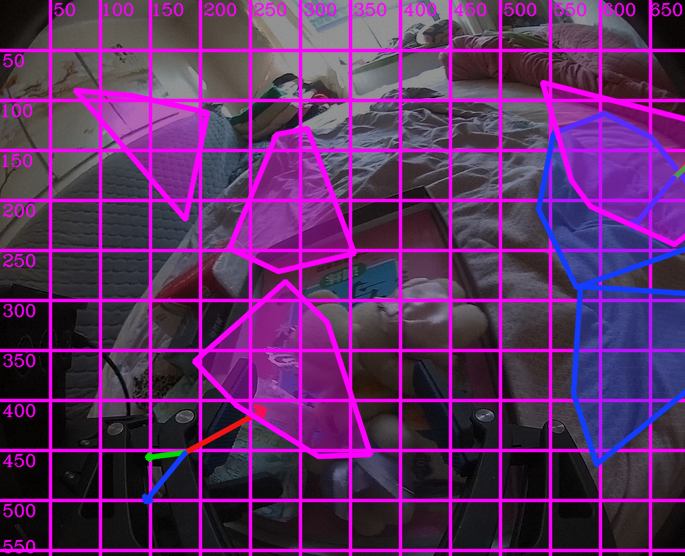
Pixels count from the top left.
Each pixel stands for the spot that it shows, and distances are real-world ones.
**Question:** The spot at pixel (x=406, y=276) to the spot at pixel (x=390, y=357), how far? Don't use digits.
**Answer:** Eleven centimetres

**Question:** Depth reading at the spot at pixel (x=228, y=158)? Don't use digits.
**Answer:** One hundred thirty-seven centimetres

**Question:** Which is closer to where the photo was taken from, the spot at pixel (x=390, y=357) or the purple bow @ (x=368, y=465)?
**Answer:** The purple bow @ (x=368, y=465)

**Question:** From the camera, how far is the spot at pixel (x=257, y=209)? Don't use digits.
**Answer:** Sixty centimetres

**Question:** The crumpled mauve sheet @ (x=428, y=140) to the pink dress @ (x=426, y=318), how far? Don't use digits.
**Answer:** Forty centimetres

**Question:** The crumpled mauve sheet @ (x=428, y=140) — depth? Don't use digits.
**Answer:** Thirty-nine centimetres

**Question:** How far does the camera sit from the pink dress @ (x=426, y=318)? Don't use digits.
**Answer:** Thirteen centimetres

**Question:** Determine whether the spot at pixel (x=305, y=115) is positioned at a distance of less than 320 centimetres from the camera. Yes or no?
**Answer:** Yes

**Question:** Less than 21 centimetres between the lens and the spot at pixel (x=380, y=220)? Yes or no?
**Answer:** No

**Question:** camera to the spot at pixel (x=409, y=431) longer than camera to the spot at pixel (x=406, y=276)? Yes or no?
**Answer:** No

